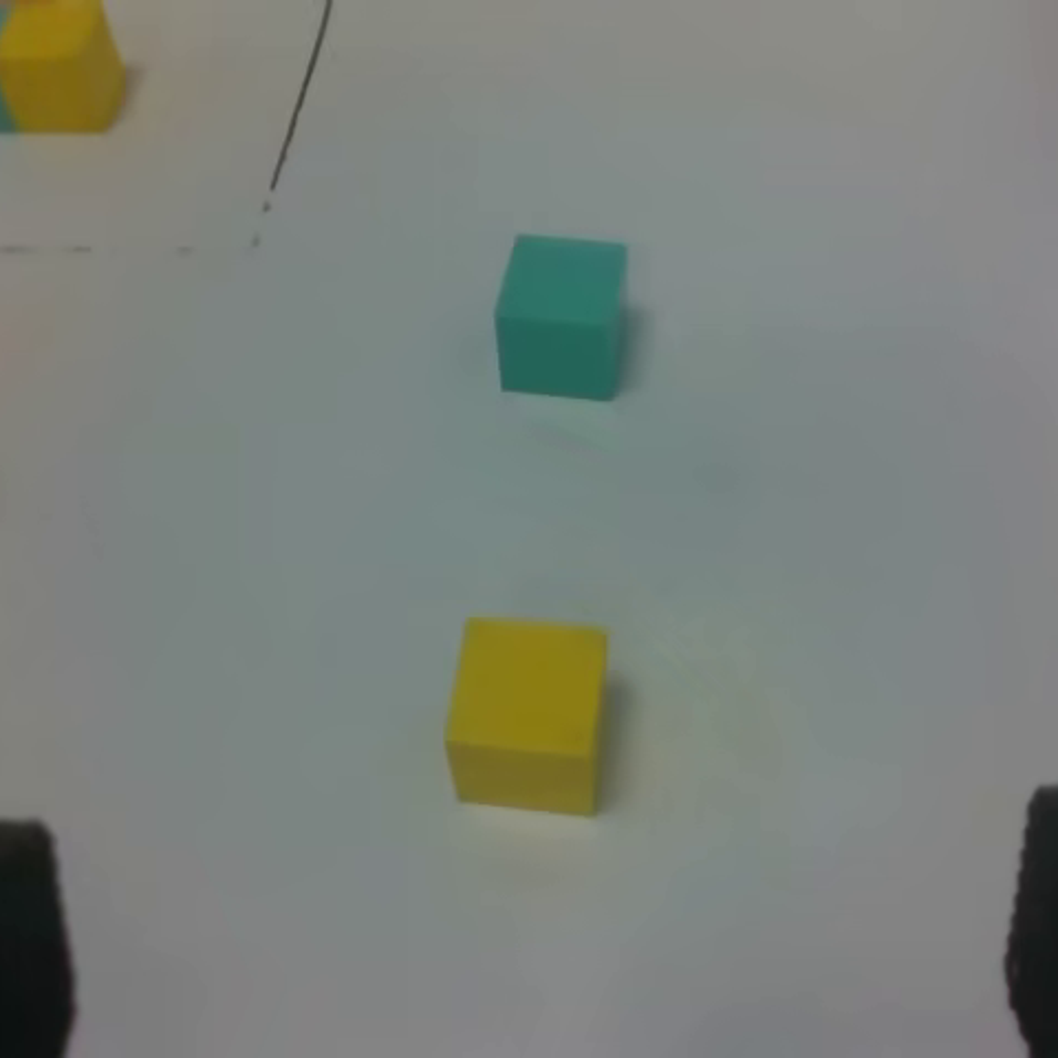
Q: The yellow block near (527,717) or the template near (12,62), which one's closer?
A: The yellow block.
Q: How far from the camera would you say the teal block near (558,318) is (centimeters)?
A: ~40.6 centimeters.
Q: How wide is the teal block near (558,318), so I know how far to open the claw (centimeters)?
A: ~4.0 centimeters.
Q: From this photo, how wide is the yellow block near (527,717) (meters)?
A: ~0.037 meters.
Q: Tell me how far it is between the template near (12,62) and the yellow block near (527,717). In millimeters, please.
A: ~346 millimeters.
